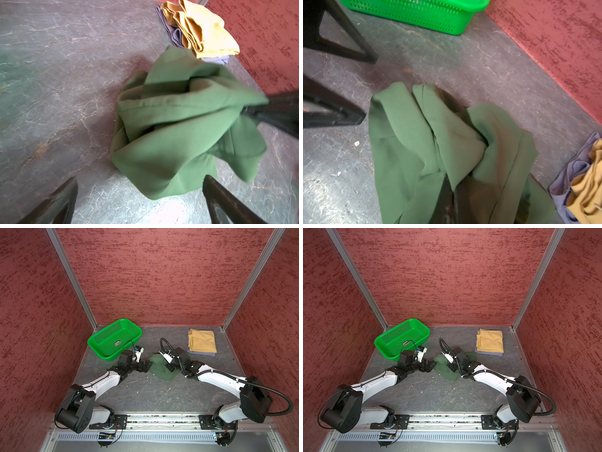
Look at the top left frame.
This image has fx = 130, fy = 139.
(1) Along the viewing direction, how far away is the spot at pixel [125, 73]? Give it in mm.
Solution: roughly 273 millimeters
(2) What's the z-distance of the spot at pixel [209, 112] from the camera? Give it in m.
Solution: roughly 0.117 meters
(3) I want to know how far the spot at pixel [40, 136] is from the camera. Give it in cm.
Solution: roughly 16.3 centimeters
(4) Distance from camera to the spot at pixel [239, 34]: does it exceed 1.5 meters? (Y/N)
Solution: N
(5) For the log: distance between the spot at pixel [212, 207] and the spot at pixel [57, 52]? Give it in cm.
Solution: roughly 30.1 centimeters
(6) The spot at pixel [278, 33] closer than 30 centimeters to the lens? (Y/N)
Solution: N
